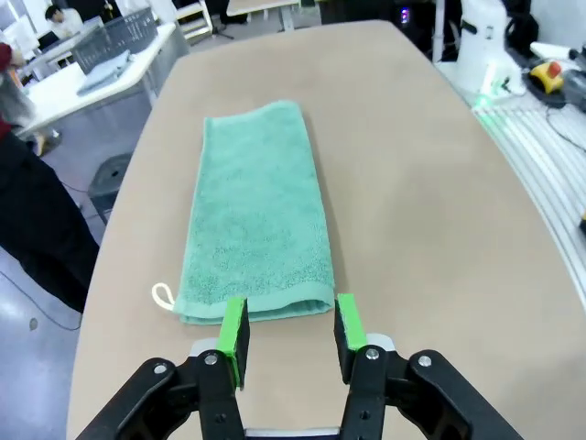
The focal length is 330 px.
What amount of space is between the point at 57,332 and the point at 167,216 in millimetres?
1500

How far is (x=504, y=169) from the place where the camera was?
39.3 centimetres

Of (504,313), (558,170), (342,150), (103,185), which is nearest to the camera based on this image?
(504,313)

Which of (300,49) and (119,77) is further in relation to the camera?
(119,77)

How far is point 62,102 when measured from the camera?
2.872 feet

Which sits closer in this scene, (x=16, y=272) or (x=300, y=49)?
(x=300, y=49)

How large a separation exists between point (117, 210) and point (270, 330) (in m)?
0.316

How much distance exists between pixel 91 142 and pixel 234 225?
2.685 meters

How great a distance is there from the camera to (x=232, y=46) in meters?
0.797

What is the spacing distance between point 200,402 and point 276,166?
0.399 meters

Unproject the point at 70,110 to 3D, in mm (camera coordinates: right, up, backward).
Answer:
(-680, 354, -822)

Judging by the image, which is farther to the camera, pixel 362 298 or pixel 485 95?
pixel 485 95

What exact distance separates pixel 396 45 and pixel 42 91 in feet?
4.580

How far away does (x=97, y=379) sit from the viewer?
0.304m

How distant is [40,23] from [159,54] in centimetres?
240.1

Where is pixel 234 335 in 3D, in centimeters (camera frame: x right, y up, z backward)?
(-2.1, -4.1, -12.0)

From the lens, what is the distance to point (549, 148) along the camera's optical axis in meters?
0.590

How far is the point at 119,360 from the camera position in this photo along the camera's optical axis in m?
0.316

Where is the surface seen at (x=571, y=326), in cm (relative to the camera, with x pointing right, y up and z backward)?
(29.7, -10.7, -25.0)

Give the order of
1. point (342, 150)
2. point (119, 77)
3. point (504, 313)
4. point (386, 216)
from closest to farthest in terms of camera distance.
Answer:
point (504, 313)
point (386, 216)
point (342, 150)
point (119, 77)

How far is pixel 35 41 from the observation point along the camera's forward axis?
6.992 ft

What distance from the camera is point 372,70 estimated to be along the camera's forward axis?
1.957 ft

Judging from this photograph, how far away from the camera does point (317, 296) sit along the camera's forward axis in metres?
0.319
